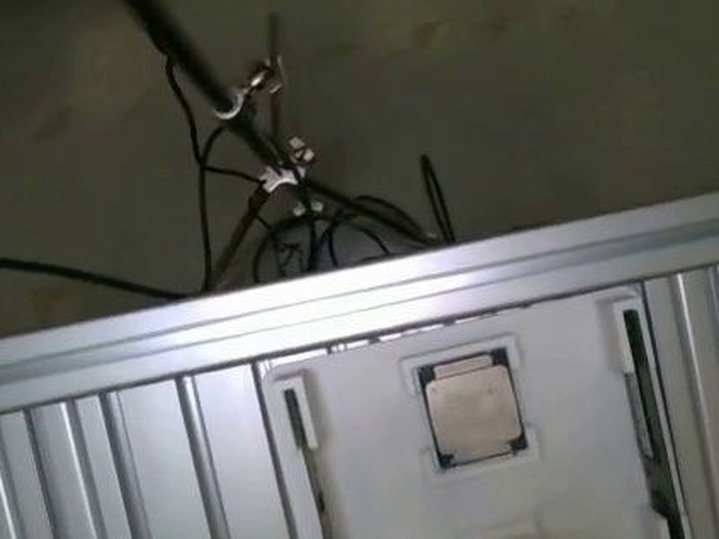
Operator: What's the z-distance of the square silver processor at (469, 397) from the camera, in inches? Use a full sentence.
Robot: Relative to the camera, the square silver processor at (469, 397) sits at a depth of 13 in.
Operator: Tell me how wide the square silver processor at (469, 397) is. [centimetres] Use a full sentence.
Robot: The square silver processor at (469, 397) is approximately 4 cm in width.
